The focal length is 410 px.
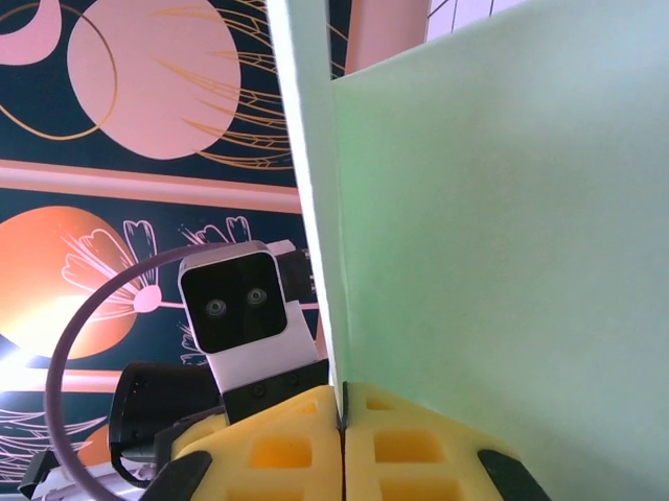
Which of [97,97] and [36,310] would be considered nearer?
[97,97]

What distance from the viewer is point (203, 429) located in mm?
167

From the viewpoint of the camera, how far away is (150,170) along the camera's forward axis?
0.656 metres

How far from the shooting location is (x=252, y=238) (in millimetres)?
698

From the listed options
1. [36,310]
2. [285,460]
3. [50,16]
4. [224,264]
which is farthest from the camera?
[36,310]

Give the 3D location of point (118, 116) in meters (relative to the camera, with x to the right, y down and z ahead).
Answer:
(-0.334, -0.215, 0.634)

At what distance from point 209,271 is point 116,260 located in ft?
1.918

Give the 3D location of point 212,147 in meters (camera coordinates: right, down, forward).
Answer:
(-0.194, -0.172, 0.660)

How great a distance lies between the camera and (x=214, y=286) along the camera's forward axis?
0.592ft

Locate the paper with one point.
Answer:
[503, 209]

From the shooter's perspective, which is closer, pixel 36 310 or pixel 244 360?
pixel 244 360

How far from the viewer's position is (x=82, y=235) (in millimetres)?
662

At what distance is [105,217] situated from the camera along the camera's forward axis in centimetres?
66.1

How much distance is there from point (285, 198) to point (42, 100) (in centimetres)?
39.4

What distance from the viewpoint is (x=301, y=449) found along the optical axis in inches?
2.78

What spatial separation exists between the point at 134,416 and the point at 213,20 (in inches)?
23.38

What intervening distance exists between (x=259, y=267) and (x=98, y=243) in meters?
0.598

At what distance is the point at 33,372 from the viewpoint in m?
0.688
